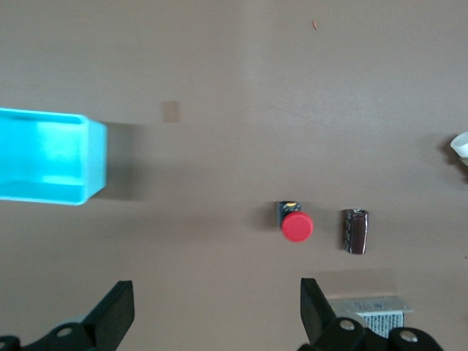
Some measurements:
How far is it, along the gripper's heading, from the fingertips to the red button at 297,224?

around 18.1cm

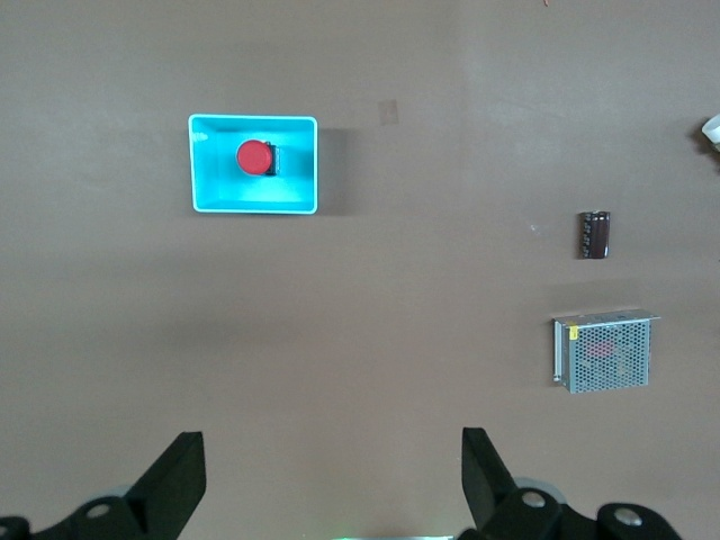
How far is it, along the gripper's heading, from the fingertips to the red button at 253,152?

around 33.6cm

